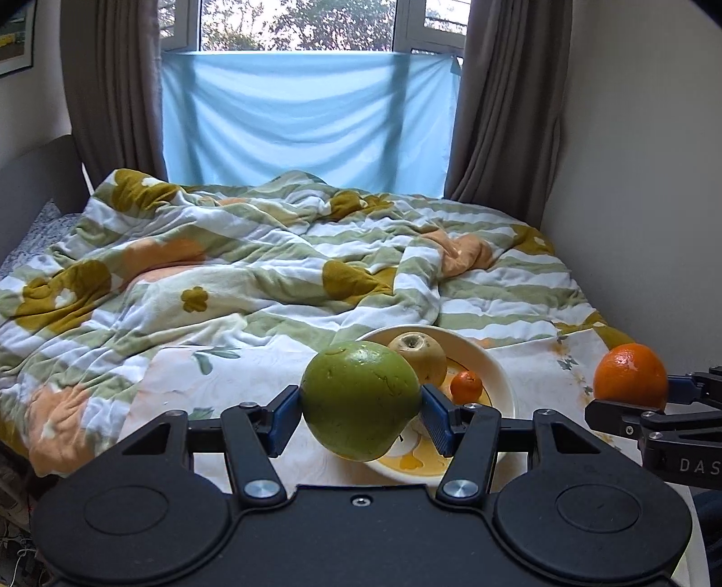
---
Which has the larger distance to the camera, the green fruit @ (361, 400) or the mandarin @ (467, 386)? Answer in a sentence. Of the pair the green fruit @ (361, 400) and the mandarin @ (467, 386), the one farther out is the mandarin.
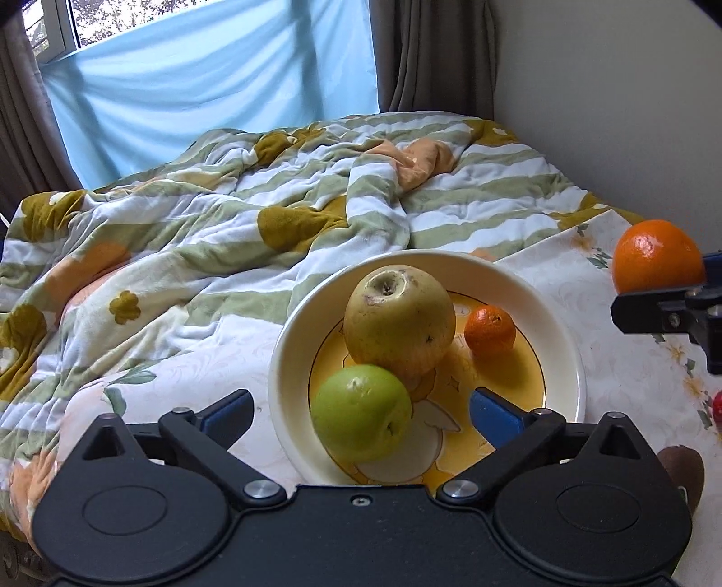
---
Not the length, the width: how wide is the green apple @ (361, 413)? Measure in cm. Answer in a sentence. A grasp on the green apple @ (361, 413) requires a jaw opening of about 5.2 cm.
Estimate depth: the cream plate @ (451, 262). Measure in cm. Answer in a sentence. The distance from the camera to the cream plate @ (451, 262) is 24.0 cm.
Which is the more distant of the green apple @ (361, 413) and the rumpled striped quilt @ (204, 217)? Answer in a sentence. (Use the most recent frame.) Seen from the camera, of the green apple @ (361, 413) and the rumpled striped quilt @ (204, 217) the further one is the rumpled striped quilt.
